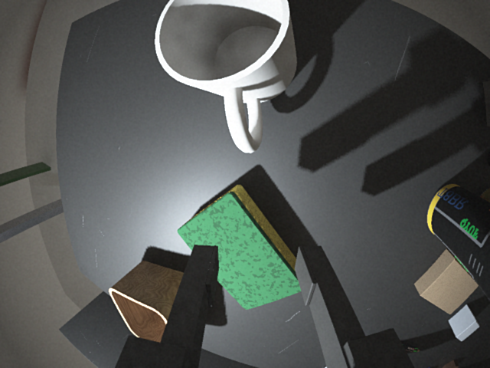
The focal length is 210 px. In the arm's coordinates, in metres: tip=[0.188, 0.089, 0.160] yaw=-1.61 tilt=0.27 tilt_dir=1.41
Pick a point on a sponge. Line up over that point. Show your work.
Sponge: at (244, 249)
Going straight down, the gripper lands at: (273, 216)
Offset right in the image ≈ -0.020 m
Offset up in the image ≈ -0.022 m
Image right, in the arm's axes = (cos(yaw), sin(yaw)) = (cos(-1.61), sin(-1.61)) = (-0.039, -0.999)
Image up, in the arm's axes = (-sin(yaw), cos(yaw)) = (0.999, -0.039)
Move = offset right · image right + offset up · image up = -0.020 · (-0.039, -0.999) + (-0.022) · (0.999, -0.039) = (-0.021, 0.021) m
New position = tip + move = (0.188, 0.089) + (-0.021, 0.021) = (0.167, 0.110) m
Length of the move = √((-0.021)² + 0.021²) = 0.030 m
Lined up before the move (within 0.02 m)? 0.030 ≥ 0.02, so no
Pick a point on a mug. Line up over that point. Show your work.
Mug: at (229, 50)
Going straight down, the gripper lands at: (273, 216)
Offset right in the image ≈ -0.044 m
Offset up in the image ≈ 0.146 m
Image right, in the arm's axes = (cos(yaw), sin(yaw)) = (cos(-1.61), sin(-1.61)) = (-0.039, -0.999)
Image up, in the arm's axes = (-sin(yaw), cos(yaw)) = (0.999, -0.039)
Move = offset right · image right + offset up · image up = -0.044 · (-0.039, -0.999) + 0.146 · (0.999, -0.039) = (0.148, 0.038) m
New position = tip + move = (0.188, 0.089) + (0.148, 0.038) = (0.336, 0.127) m
Length of the move = √(0.148² + 0.038²) = 0.153 m
Lined up before the move (within 0.02 m)? 0.153 ≥ 0.02, so no
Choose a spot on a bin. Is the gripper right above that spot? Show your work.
Bin: at (148, 293)
Going straight down, the gripper lands at: (273, 216)
Offset right in the image ≈ -0.125 m
Offset up in the image ≈ -0.098 m
Image right, in the arm's axes = (cos(yaw), sin(yaw)) = (cos(-1.61), sin(-1.61)) = (-0.039, -0.999)
Image up, in the arm's axes = (-sin(yaw), cos(yaw)) = (0.999, -0.039)
Move = offset right · image right + offset up · image up = -0.125 · (-0.039, -0.999) + (-0.098) · (0.999, -0.039) = (-0.093, 0.129) m
New position = tip + move = (0.188, 0.089) + (-0.093, 0.129) = (0.095, 0.218) m
Length of the move = √((-0.093)² + 0.129²) = 0.159 m
Lined up (within 0.02 m)? 0.159 ≥ 0.02, so no
